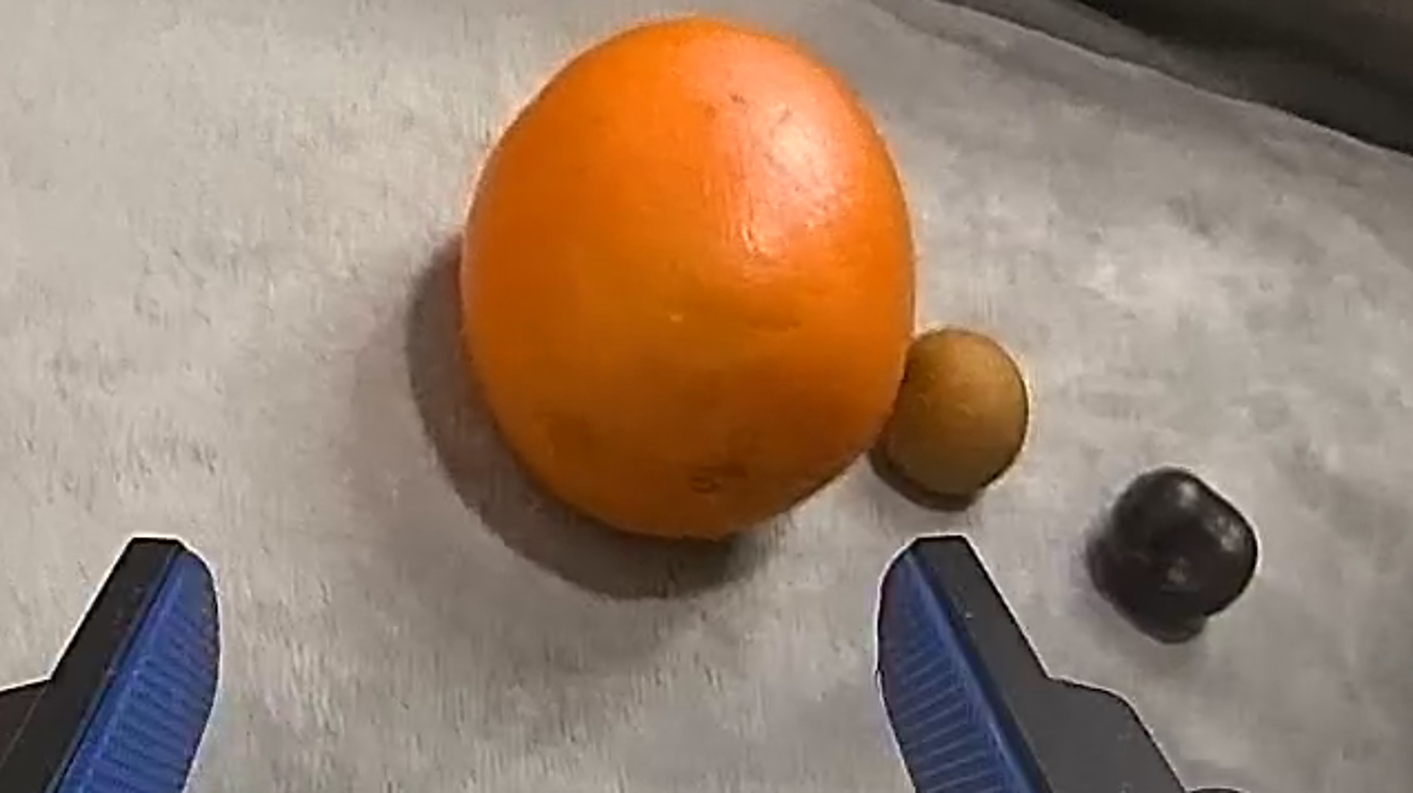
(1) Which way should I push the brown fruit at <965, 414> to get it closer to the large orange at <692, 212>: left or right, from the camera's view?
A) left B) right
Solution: A
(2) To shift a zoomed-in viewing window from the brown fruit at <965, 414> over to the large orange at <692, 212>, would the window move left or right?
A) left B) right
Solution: A
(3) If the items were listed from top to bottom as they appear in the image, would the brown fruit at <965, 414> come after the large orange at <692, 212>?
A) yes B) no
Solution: A
